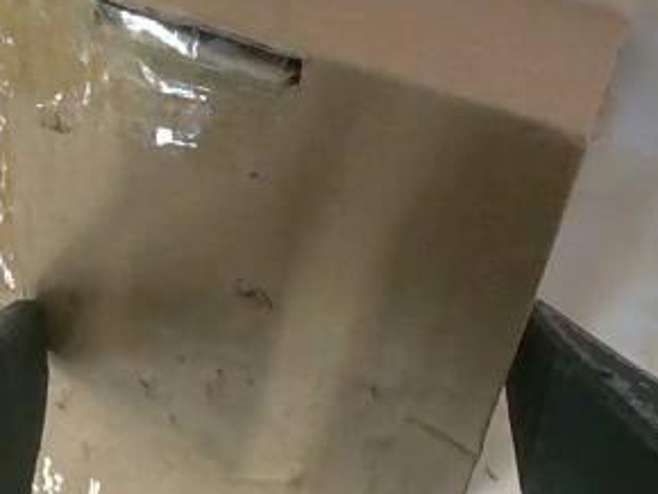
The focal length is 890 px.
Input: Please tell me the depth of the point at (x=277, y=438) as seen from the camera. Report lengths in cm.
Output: Roughly 13.4 cm from the viewpoint.
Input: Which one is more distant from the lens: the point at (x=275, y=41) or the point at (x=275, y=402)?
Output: the point at (x=275, y=402)
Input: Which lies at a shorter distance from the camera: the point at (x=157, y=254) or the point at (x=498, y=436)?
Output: The point at (x=157, y=254), by the look of it.
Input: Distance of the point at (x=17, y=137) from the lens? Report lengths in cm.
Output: 12.8 cm, roughly.
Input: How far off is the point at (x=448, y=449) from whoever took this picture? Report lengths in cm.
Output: About 12.4 cm.
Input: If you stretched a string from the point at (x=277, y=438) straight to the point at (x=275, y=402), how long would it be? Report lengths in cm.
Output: 0.6 cm
